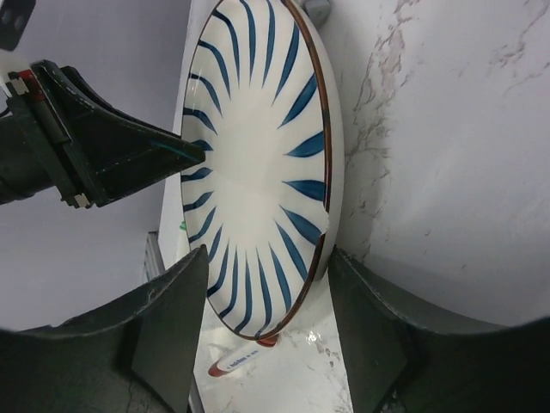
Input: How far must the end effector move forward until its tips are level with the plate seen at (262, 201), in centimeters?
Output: approximately 5.0 centimeters
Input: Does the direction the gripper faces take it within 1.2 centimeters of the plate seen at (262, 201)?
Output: no
